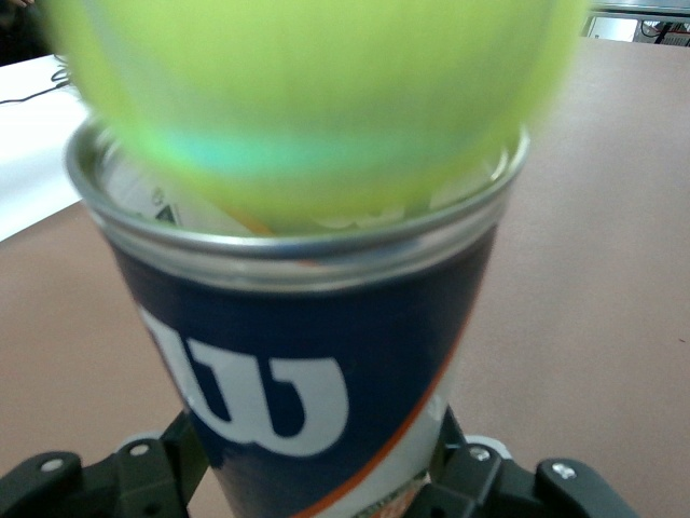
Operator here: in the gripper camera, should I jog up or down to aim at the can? up
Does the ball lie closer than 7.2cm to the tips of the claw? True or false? false
